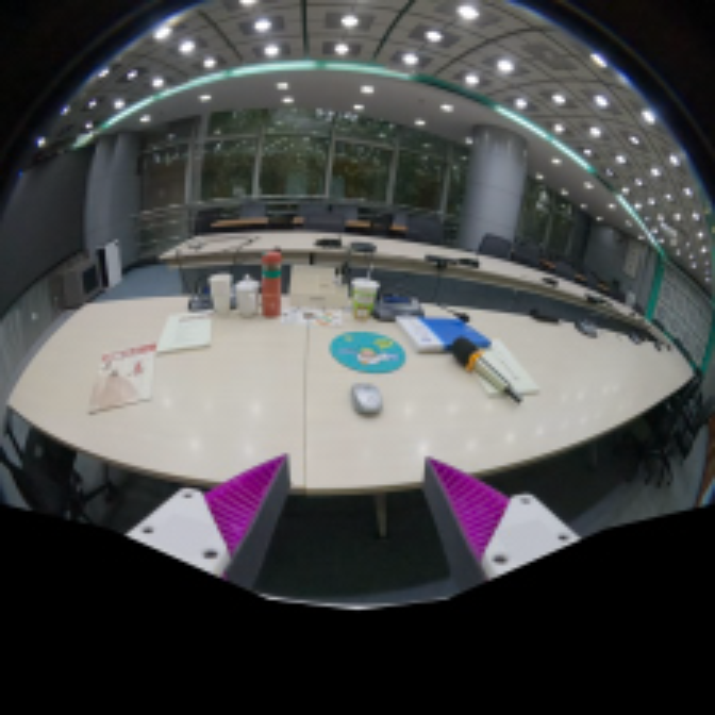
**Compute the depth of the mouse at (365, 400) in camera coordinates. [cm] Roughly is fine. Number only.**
59

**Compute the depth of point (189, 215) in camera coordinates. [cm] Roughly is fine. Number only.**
414

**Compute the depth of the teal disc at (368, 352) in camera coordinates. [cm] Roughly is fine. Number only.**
81

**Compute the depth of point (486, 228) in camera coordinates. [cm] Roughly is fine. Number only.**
370

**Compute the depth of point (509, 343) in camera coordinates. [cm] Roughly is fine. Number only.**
100

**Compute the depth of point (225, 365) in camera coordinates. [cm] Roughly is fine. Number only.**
67

